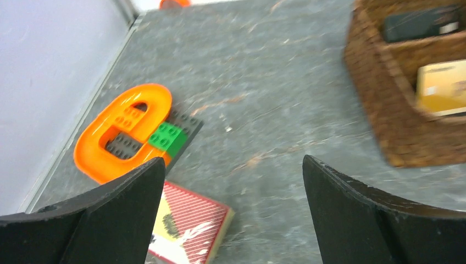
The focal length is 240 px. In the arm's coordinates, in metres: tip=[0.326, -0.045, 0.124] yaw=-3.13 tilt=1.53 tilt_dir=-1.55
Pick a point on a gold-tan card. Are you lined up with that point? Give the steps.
Gold-tan card: pixel (440, 76)
Spot straight below the gripper: (254, 216)
Error right in the image ≈ 0.207 m
Error up in the image ≈ 0.118 m
Image right, in the arm's axes = (cos(yaw), sin(yaw)) = (cos(-3.13), sin(-3.13)) = (-1.000, -0.012)
Image up, in the arm's axes = (-sin(yaw), cos(yaw)) = (0.012, -1.000)
Move = error right × image right + error up × image up = 0.207 × (-1.000, -0.012) + 0.118 × (0.012, -1.000) = (-0.206, -0.120) m
Goal = tip + move = (0.326, -0.045) + (-0.206, -0.120) = (0.120, -0.165) m
Distance to move = √((-0.206)² + (-0.120)²) = 0.238 m
Lined up (within 0.02 m)? 0.238 ≥ 0.02, so no
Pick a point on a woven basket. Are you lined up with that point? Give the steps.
Woven basket: pixel (421, 138)
Spot straight below the gripper: (254, 216)
Error right in the image ≈ 0.148 m
Error up in the image ≈ 0.037 m
Image right, in the arm's axes = (cos(yaw), sin(yaw)) = (cos(-3.13), sin(-3.13)) = (-1.000, -0.012)
Image up, in the arm's axes = (-sin(yaw), cos(yaw)) = (0.012, -1.000)
Move = error right × image right + error up × image up = 0.148 × (-1.000, -0.012) + 0.037 × (0.012, -1.000) = (-0.148, -0.039) m
Goal = tip + move = (0.326, -0.045) + (-0.148, -0.039) = (0.178, -0.084) m
Distance to move = √((-0.148)² + (-0.039)²) = 0.153 m
Lined up (within 0.02 m)? 0.153 ≥ 0.02, so no
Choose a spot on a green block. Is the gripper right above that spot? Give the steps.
Green block: pixel (168, 137)
Spot straight below the gripper: (254, 216)
Error right in the image ≈ -0.090 m
Error up in the image ≈ 0.085 m
Image right, in the arm's axes = (cos(yaw), sin(yaw)) = (cos(-3.13), sin(-3.13)) = (-1.000, -0.012)
Image up, in the arm's axes = (-sin(yaw), cos(yaw)) = (0.012, -1.000)
Move = error right × image right + error up × image up = -0.090 × (-1.000, -0.012) + 0.085 × (0.012, -1.000) = (0.091, -0.084) m
Goal = tip + move = (0.326, -0.045) + (0.091, -0.084) = (0.417, -0.129) m
Distance to move = √(0.091² + (-0.084)²) = 0.124 m
Lined up (within 0.02 m)? 0.124 ≥ 0.02, so no
